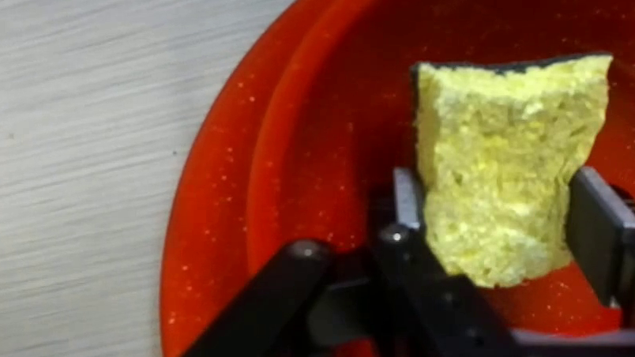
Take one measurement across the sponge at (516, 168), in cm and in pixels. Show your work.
Physical size ≈ 6.0 cm
Endpoints: (511, 69), (522, 283)
Size in pixels = √((522 - 511)² + (283 - 69)²) = 214 px
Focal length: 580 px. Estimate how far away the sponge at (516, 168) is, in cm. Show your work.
Distance from the camera = focal length · physical size / size in pixels = 580 · 6.0 / 214 = 16.3 cm
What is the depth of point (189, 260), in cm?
18.6
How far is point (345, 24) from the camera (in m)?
0.16
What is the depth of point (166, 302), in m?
0.19
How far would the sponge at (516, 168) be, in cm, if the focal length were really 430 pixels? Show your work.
Distance from the camera = focal length · physical size / size in pixels = 430 · 6.0 / 214 = 12.1 cm
